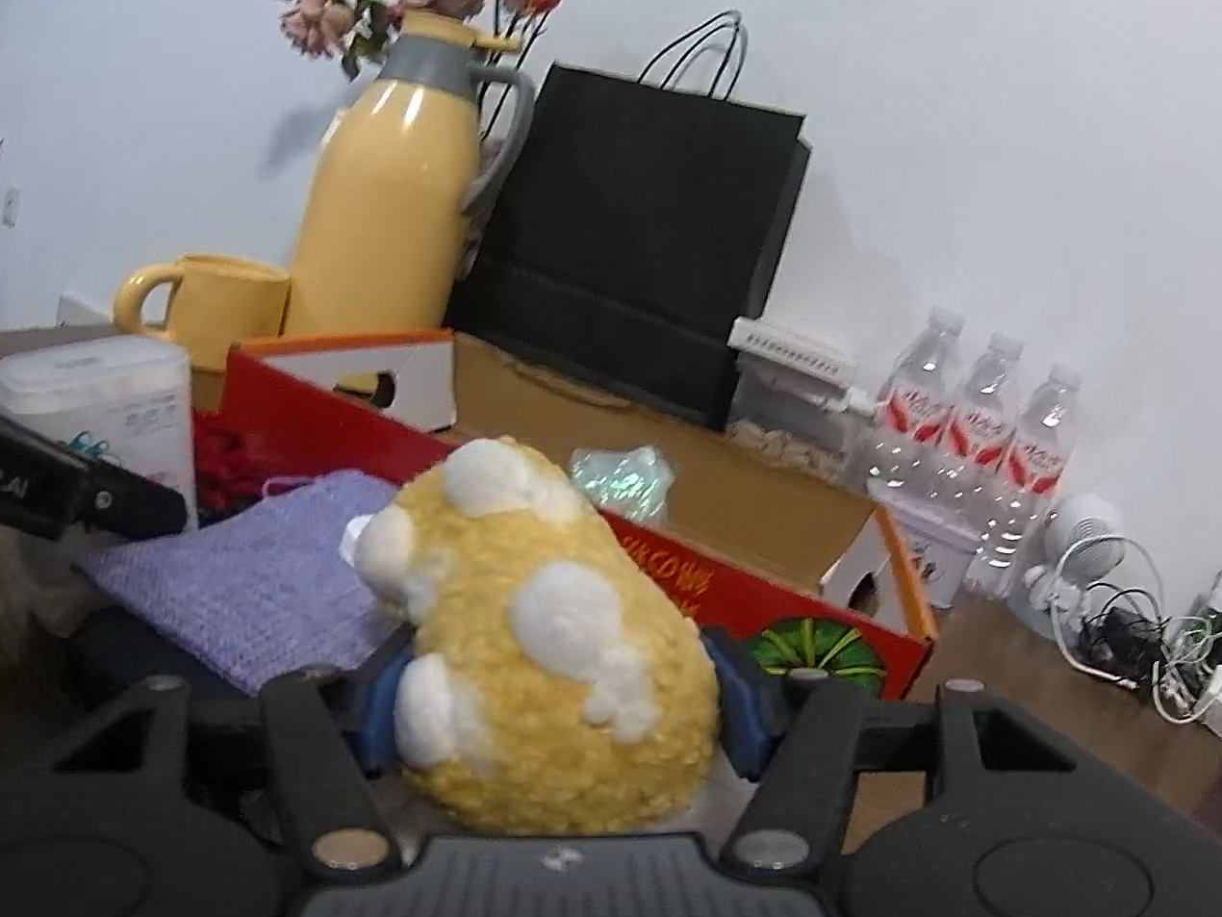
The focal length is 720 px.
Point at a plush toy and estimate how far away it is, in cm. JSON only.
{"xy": [559, 690], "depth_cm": 10.7}
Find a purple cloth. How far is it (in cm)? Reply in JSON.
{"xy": [260, 594], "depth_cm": 17.8}
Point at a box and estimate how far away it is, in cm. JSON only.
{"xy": [302, 429], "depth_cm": 30.3}
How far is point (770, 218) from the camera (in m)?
0.53
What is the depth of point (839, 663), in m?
0.24
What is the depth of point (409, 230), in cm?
52.4
